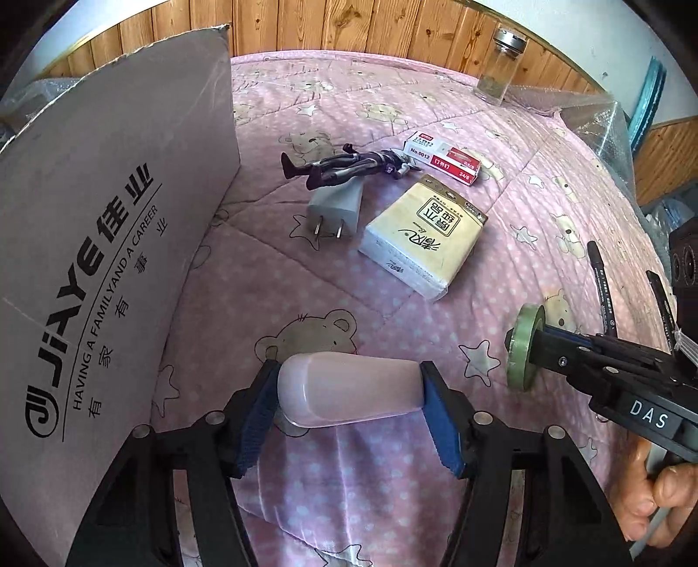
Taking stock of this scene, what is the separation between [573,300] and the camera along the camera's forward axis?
0.597 feet

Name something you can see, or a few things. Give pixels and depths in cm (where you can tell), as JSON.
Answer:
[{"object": "pink stapler", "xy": [332, 393], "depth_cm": 7.9}, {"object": "glass jar", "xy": [502, 66]}, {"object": "tissue pack", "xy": [423, 236], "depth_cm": 15.7}, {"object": "grey charger plug", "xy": [336, 205], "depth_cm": 17.2}, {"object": "cardboard box", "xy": [109, 244]}, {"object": "tape roll", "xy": [521, 349], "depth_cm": 12.2}]

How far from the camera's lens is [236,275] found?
15.4 centimetres

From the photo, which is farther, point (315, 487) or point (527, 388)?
point (527, 388)

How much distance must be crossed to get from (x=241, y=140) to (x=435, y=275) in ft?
0.755

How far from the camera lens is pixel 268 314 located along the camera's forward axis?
0.146 metres

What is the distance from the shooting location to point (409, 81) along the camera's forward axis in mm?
385

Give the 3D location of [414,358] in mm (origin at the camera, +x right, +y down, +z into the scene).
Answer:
(37, 35, 144)

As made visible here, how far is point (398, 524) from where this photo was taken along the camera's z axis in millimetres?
99

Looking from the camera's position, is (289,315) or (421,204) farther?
(421,204)

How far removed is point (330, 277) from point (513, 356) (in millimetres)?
117

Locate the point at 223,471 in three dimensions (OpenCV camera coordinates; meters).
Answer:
(-0.033, 0.046, 0.053)

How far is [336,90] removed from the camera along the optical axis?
1.022 feet

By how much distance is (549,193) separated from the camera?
10.27 inches

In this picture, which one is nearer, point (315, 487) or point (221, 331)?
point (315, 487)

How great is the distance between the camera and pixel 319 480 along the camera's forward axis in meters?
0.108

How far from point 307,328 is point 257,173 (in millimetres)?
144

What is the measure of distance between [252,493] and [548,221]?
0.347m
